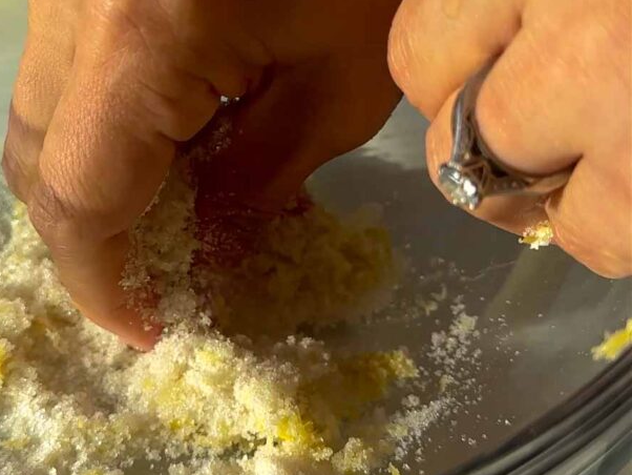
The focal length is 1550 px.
Measured across, the silver ring seen at x=480, y=161 comes to 0.02 m.
In camera coordinates, the silver ring seen at x=480, y=161 has a depth of 0.29 m.
